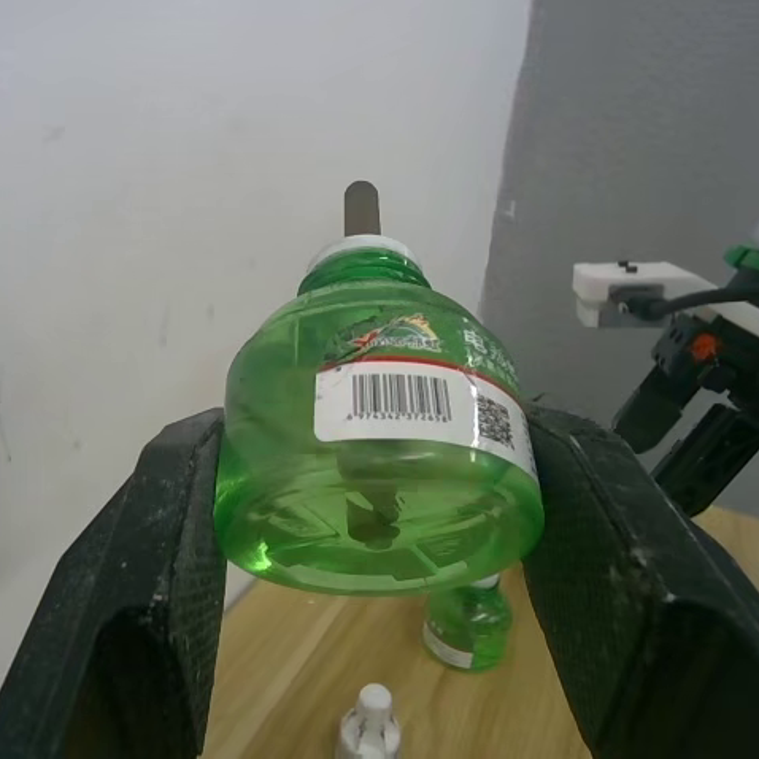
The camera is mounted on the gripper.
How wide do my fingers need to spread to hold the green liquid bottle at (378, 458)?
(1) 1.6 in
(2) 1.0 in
1
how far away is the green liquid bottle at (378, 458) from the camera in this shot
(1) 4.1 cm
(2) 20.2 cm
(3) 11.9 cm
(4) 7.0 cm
4
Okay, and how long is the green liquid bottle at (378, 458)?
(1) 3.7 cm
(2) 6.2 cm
2
